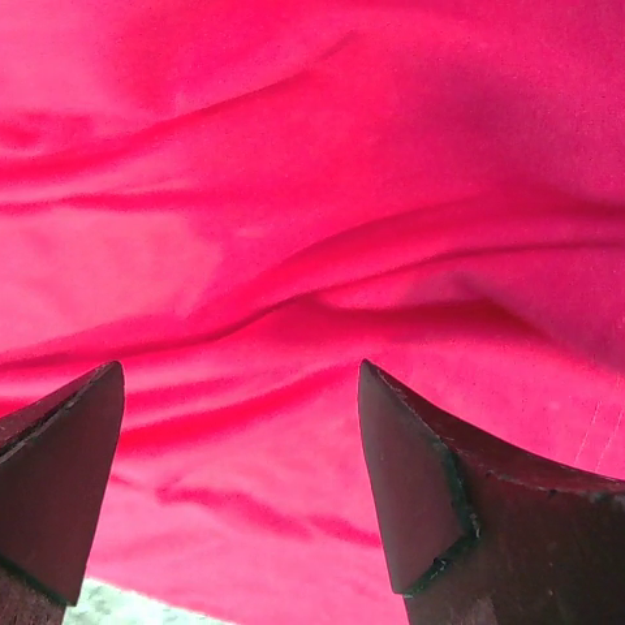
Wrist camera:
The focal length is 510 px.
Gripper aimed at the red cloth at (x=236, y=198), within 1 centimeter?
no

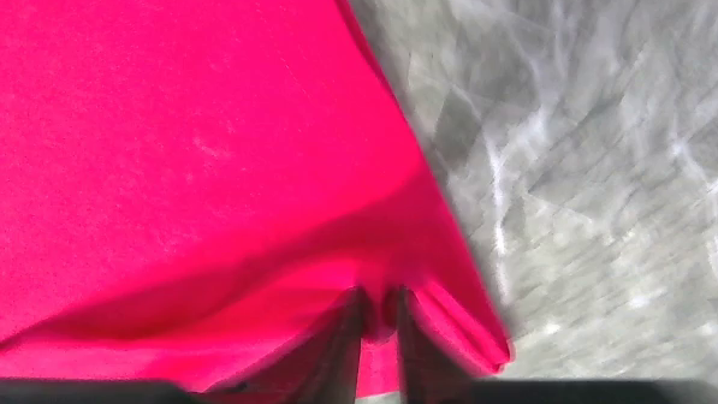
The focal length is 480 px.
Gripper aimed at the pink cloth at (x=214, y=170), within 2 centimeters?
no

